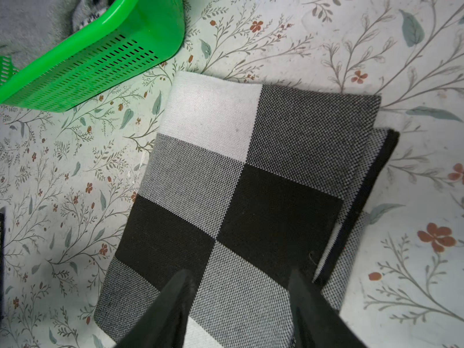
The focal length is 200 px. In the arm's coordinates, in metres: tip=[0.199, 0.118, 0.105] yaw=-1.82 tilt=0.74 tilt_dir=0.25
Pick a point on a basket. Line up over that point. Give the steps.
Basket: pixel (135, 36)
Where the gripper would land: (284, 249)
Error right in the image ≈ -0.153 m
Error up in the image ≈ 0.212 m
Image right, in the arm's axes = (cos(yaw), sin(yaw)) = (cos(-1.82), sin(-1.82)) = (-0.247, -0.969)
Image up, in the arm's axes = (-sin(yaw), cos(yaw)) = (0.969, -0.247)
Move = error right × image right + error up × image up = -0.153 × (-0.247, -0.969) + 0.212 × (0.969, -0.247) = (0.243, 0.096) m
Target = tip + move = (0.199, 0.118) + (0.243, 0.096) = (0.442, 0.214) m
Length of the move = √(0.243² + 0.096²) = 0.261 m
Lined up before the move (within 0.02 m)? 0.261 ≥ 0.02, so no
